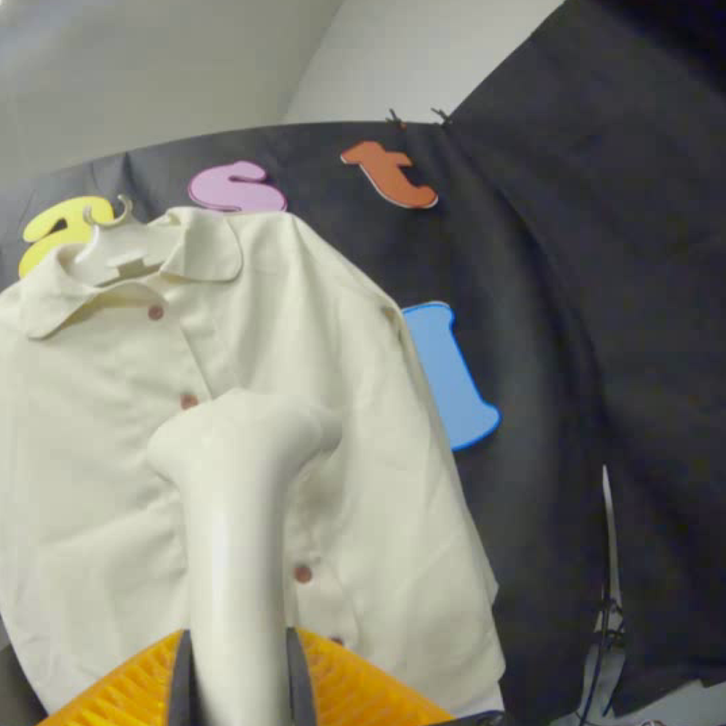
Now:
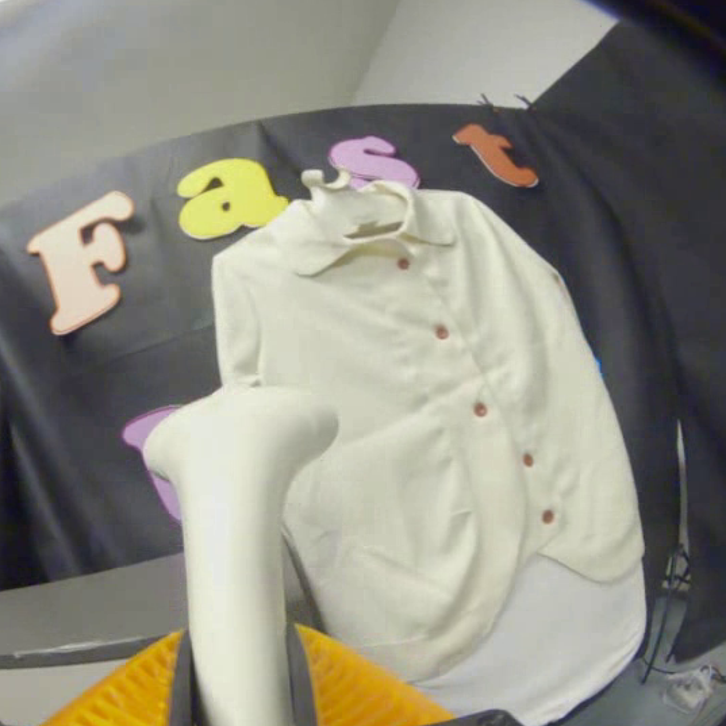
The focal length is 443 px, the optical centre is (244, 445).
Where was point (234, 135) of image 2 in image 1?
[96, 170]
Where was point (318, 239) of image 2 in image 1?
[56, 292]
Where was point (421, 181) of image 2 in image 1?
[285, 208]
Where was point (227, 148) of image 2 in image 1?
[86, 184]
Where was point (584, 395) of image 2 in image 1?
[406, 473]
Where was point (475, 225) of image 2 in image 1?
[279, 253]
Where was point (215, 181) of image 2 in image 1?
[61, 223]
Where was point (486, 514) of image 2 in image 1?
hidden
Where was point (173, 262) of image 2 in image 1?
hidden
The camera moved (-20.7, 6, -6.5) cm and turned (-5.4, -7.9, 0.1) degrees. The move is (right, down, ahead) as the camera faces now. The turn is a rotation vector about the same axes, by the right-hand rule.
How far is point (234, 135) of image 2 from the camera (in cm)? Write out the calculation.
Same point in image 1: (96, 170)
Lens distortion: too large to triangulate
Depth by eye ≈ 82.8 cm
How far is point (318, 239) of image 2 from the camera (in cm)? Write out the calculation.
Same point in image 1: (56, 292)
Lens distortion: too large to triangulate
Depth by eye ≈ 43.8 cm
